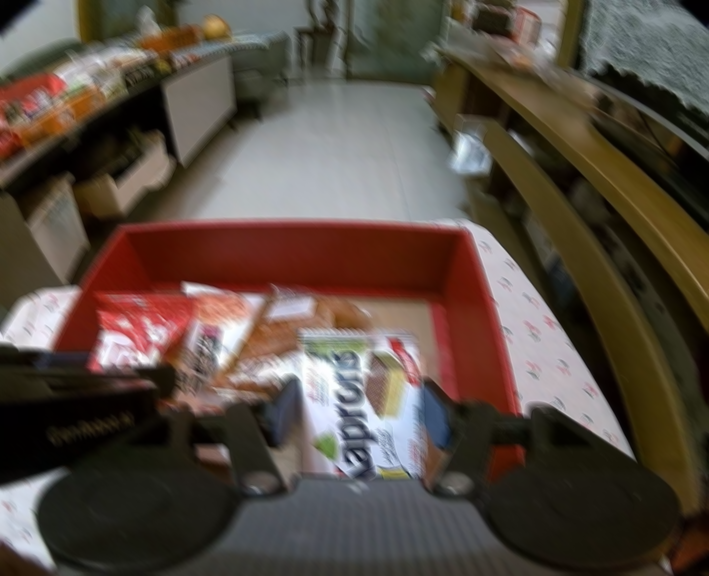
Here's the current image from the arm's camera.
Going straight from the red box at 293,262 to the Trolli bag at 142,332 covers 13 cm.
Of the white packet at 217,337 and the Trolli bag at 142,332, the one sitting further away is the white packet.
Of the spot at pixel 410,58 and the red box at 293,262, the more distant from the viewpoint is the spot at pixel 410,58.
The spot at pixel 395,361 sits 14 cm from the camera.
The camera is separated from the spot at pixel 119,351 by 15 cm.
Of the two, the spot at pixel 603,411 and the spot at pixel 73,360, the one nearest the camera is the spot at pixel 73,360.
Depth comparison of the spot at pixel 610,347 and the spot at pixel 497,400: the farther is the spot at pixel 610,347.
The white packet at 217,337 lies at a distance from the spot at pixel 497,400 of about 18 cm.
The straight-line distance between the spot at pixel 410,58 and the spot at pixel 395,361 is 249 cm.
